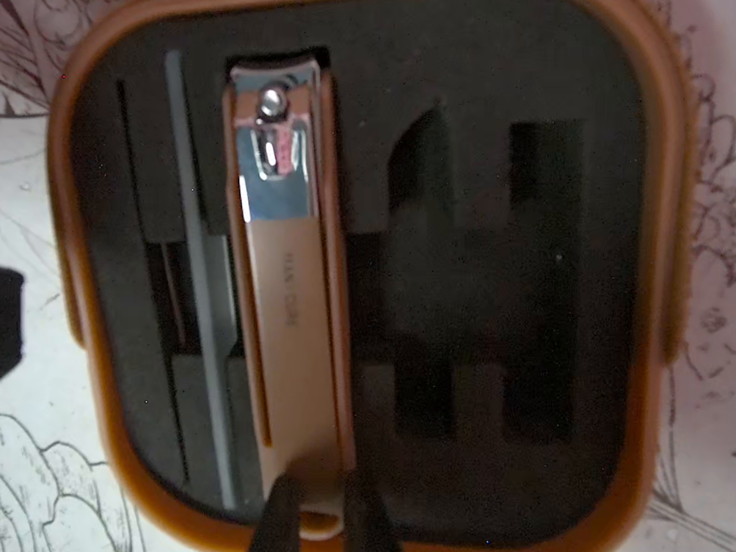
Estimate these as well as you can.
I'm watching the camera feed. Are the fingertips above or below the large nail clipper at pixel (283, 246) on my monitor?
below
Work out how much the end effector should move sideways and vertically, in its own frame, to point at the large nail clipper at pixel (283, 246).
left: 0.007 m; up: 0.046 m
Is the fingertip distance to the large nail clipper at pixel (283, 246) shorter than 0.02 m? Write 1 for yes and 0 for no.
0
